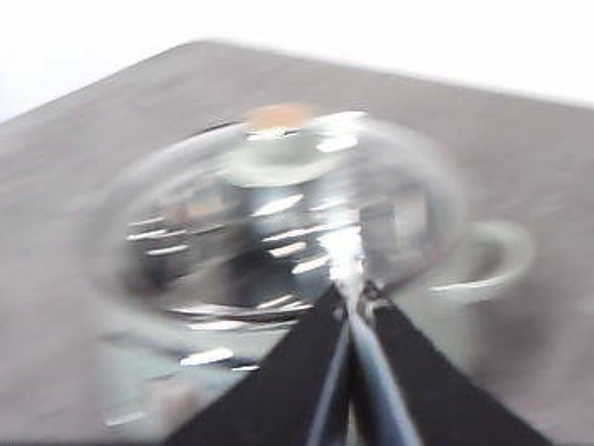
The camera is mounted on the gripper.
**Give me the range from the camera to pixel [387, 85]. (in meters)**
That's 0.932 meters.

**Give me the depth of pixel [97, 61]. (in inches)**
Depth: 52.4 inches.

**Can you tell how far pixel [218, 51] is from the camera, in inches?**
Approximately 43.1 inches.

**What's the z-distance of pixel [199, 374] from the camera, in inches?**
Looks like 16.1 inches.

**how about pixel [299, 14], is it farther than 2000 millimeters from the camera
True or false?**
false

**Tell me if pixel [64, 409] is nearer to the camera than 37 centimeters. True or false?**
false

